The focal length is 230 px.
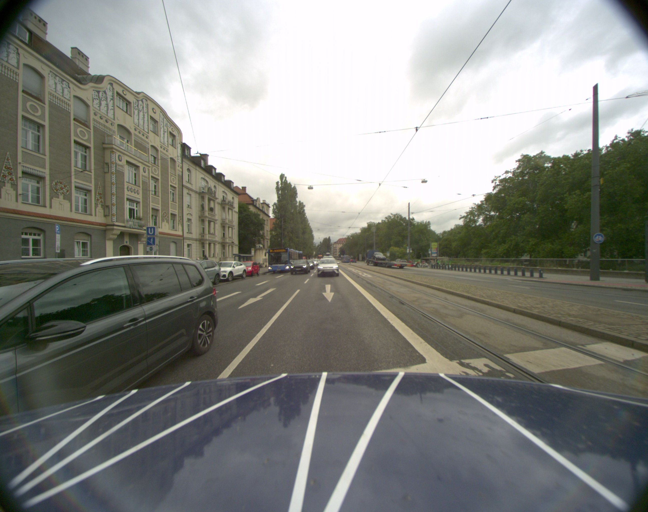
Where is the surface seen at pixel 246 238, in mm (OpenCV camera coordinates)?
(-19073, -4893, 55057)

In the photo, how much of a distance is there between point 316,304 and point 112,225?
23708 mm

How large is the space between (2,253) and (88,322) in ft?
70.5

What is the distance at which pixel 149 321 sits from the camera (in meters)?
2.67

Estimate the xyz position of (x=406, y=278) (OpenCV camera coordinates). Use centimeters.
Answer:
(518, 126, 1456)

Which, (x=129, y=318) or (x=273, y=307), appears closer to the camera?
(x=129, y=318)

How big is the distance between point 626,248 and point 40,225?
64.7 metres

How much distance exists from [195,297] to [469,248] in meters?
71.4

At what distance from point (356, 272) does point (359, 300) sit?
43.3 ft

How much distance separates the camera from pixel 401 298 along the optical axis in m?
8.43

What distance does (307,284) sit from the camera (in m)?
14.6

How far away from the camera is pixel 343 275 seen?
19.5 m

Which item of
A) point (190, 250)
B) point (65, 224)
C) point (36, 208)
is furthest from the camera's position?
point (190, 250)

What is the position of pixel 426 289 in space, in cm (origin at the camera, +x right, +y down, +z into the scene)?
(478, 144, 1073)

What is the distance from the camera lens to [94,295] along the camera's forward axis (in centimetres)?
351

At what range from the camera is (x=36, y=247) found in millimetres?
17711

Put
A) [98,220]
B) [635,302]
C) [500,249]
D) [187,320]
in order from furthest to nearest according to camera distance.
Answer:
[500,249], [98,220], [635,302], [187,320]

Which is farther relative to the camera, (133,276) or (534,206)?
(534,206)

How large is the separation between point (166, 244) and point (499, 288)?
33974 mm

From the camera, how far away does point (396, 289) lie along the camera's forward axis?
10563mm

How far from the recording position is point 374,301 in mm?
8026

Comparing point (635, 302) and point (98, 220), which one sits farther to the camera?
point (98, 220)

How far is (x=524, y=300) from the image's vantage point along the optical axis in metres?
7.02
